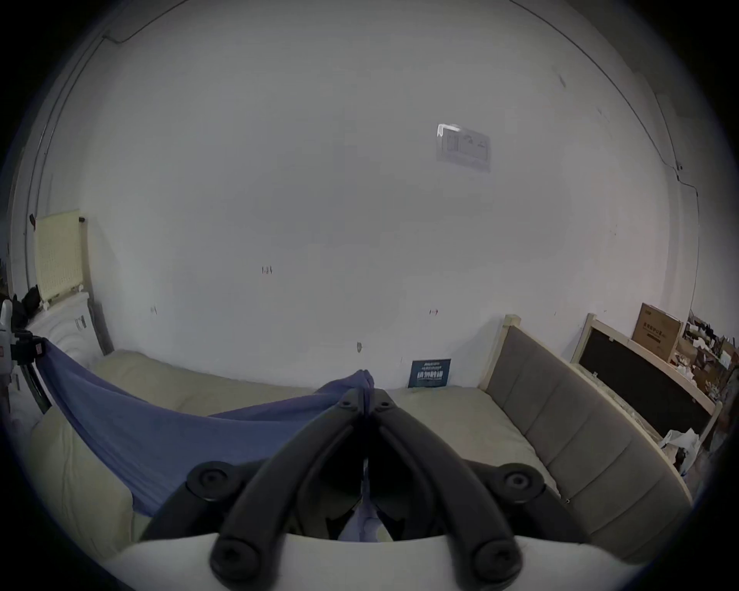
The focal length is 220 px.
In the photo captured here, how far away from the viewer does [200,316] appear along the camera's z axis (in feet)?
2.330

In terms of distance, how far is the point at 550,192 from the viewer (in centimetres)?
69.6

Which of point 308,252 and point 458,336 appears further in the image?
point 458,336

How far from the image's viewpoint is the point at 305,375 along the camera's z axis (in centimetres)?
82.6

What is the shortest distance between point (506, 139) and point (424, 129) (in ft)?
1.211

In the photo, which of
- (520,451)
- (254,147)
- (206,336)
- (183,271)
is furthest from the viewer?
(206,336)

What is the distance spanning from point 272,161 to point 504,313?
42.43 inches

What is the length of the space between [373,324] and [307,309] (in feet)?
0.803

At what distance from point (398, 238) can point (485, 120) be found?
61.9cm

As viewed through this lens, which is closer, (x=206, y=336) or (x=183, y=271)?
(x=183, y=271)

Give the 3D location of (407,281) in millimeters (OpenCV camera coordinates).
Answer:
(130, -52, 755)

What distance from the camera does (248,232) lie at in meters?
0.648

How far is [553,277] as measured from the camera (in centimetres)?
81.9

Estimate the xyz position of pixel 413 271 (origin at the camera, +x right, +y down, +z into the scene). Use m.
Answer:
(0.153, -0.085, 0.747)

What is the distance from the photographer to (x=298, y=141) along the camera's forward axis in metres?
0.575

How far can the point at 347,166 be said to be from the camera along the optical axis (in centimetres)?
62.1

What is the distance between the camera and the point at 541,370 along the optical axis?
1.791 ft

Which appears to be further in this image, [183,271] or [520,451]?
[183,271]

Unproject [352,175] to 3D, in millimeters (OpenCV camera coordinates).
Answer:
(-54, -384, 631)

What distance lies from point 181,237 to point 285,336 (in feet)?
1.868

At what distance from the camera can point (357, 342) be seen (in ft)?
2.645

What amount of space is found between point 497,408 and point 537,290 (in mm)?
564

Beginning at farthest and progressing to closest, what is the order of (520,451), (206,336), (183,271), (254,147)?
(206,336), (183,271), (254,147), (520,451)
